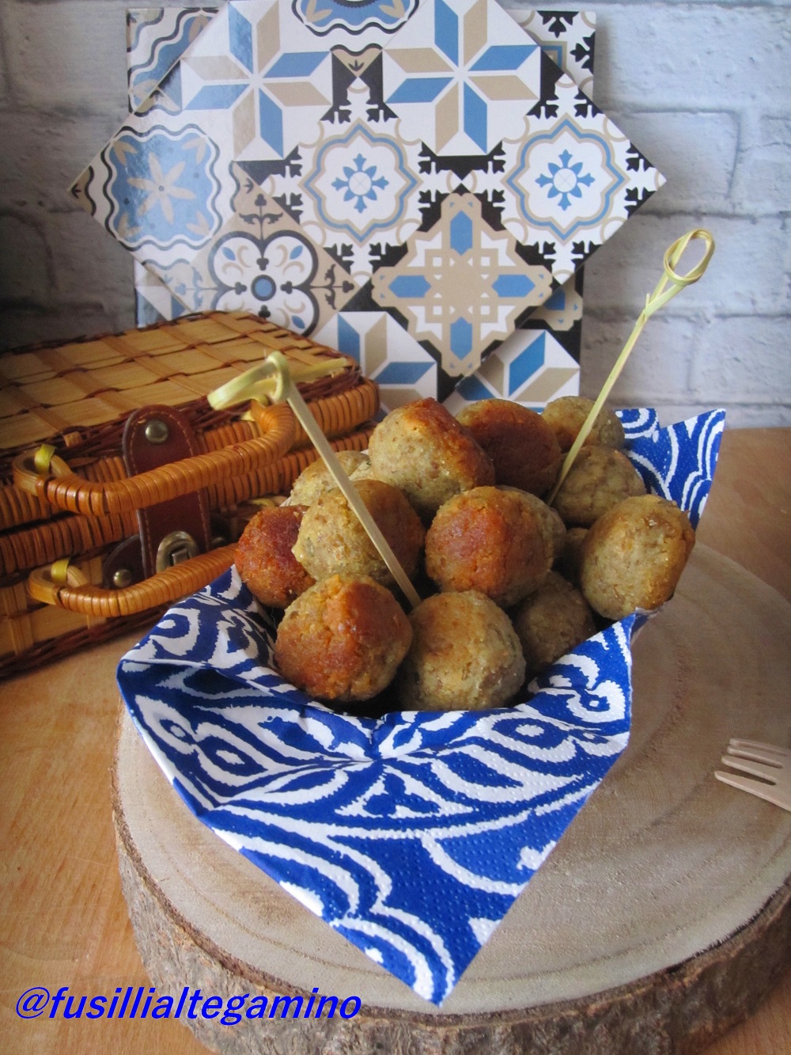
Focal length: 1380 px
the pile of meatballs located at (x=461, y=555), width
Roughly is fine. 115 millimeters.
What does the golden brown meatball located at (x=343, y=639) measure across? Roughly is fine. 35 millimeters.
Is the blue and white patterned napkin located at (x=397, y=773) nearer to the camera than the bamboo skewer located at (x=641, y=320), or the other way round? The blue and white patterned napkin.
